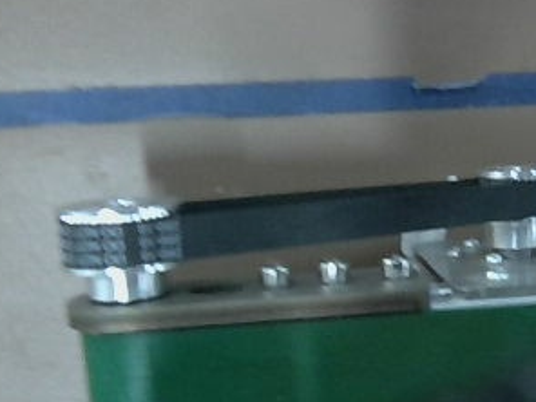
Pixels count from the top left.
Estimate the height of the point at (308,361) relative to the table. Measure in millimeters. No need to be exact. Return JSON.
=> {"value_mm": 75}
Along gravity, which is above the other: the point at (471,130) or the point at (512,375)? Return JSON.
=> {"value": "point at (512,375)"}
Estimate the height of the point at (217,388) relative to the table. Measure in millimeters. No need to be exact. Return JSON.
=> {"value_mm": 75}
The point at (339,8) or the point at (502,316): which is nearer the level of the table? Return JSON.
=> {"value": "point at (339,8)"}
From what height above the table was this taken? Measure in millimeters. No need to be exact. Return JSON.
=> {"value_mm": 256}
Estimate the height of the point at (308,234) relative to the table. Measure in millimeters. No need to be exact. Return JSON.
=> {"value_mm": 59}
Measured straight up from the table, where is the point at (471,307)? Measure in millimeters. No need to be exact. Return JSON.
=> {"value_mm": 74}
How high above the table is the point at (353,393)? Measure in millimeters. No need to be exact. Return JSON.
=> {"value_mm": 75}
